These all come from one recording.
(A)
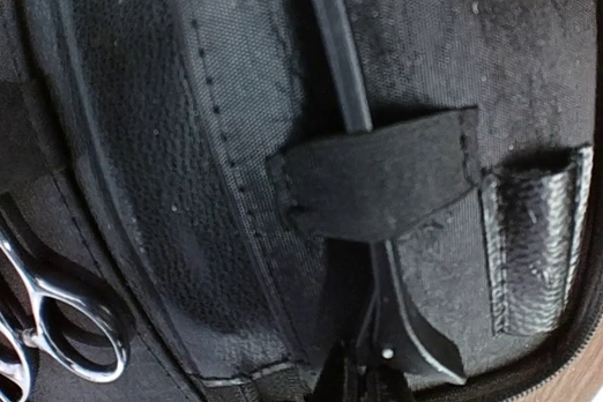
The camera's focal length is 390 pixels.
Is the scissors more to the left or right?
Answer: left
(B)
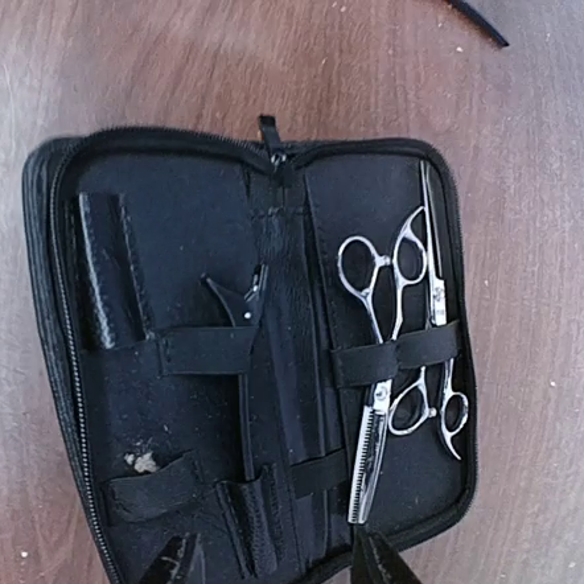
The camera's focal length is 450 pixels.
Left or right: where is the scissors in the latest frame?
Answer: right
